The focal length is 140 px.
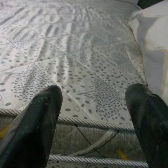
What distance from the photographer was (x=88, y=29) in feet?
1.858

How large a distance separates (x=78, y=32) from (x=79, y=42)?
0.083 m

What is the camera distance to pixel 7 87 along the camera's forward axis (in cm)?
25.4

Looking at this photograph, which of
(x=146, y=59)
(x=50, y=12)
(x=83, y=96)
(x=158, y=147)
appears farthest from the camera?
(x=50, y=12)

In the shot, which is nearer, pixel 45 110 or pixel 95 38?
pixel 45 110

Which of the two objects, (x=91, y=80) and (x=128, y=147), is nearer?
(x=128, y=147)

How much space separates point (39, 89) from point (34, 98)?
7.74 inches

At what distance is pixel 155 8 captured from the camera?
1.786ft

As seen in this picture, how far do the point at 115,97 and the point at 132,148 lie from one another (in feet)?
0.324

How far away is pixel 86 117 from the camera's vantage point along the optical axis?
241 mm

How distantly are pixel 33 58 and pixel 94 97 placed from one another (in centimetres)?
17.2

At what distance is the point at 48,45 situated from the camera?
15.67 inches

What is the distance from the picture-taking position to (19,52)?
34.3 cm

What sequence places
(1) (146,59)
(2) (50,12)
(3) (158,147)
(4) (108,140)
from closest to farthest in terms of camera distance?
(3) (158,147), (4) (108,140), (1) (146,59), (2) (50,12)

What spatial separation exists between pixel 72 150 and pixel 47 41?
0.307m

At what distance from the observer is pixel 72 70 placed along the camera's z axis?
33.1 centimetres

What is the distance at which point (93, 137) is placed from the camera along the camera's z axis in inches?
9.23

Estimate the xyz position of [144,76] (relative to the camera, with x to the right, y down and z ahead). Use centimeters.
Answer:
(17.0, -2.0, 40.3)

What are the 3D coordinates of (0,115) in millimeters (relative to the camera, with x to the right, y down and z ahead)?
(-127, 48, 215)

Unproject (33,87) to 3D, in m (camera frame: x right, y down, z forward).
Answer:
(-0.093, 0.006, 0.266)

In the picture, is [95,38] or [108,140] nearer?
[108,140]

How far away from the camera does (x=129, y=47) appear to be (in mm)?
532

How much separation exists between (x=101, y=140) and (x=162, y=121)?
0.193 m
